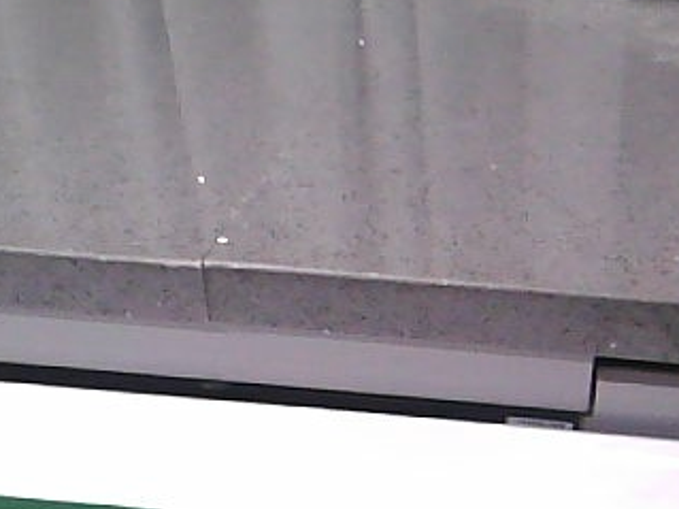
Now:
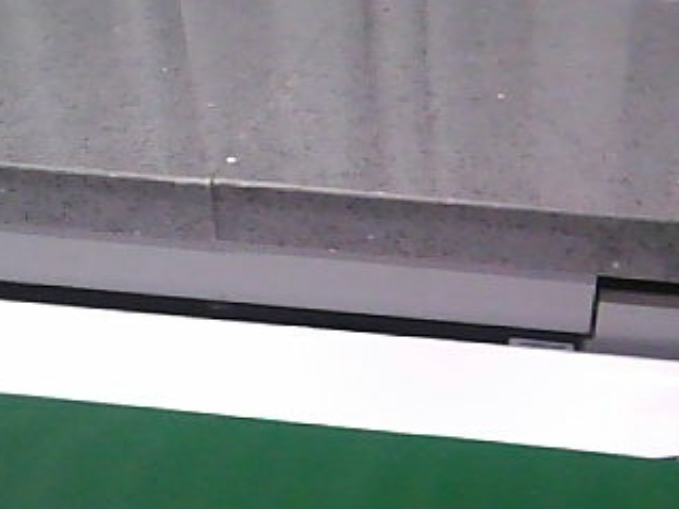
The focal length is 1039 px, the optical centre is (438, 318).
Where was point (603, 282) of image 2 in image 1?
[601, 361]
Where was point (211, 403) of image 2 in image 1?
[204, 491]
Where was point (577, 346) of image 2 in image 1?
[576, 424]
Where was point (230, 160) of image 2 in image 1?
[222, 240]
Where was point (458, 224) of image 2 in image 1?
[453, 306]
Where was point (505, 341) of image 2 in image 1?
[503, 420]
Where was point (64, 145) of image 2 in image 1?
[55, 227]
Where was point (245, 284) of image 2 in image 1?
[239, 363]
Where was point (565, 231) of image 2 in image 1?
[561, 312]
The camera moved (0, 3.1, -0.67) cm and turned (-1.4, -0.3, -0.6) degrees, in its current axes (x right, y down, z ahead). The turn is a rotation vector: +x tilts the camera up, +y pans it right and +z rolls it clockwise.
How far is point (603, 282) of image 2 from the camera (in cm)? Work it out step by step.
Same point in image 1: (601, 361)
Lens distortion: small
With the camera's turn undone = (601, 361) rotated by (1.4, 0.3, 0.6) degrees = (606, 337)
Disparity in y = 337 − 282 = 55 px
Pixels from centre = 337 − 318 = 19 px
Depth = (focal length × move down − pixels from centre × move ahead) / disparity = (1039 × 3.1 − 19 × (-0.67)) / 55 = (3220.9 − (-12.73)) / 55 = 3233.63 / 55 = 58.8 cm
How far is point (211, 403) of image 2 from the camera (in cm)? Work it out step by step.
Same point in image 1: (204, 491)
Lens distortion: small
With the camera's turn undone = (204, 491) rotated by (1.4, 0.3, 0.6) degrees = (209, 462)
Disparity in y = 462 − 403 = 59 px
Pixels from centre = 462 − 318 = 144 px
Depth = (focal length × move down − pixels from centre × move ahead) / disparity = (1039 × 3.1 − 144 × (-0.67)) / 59 = (3220.9 − (-96.48)) / 59 = 3317.38 / 59 = 56.2 cm
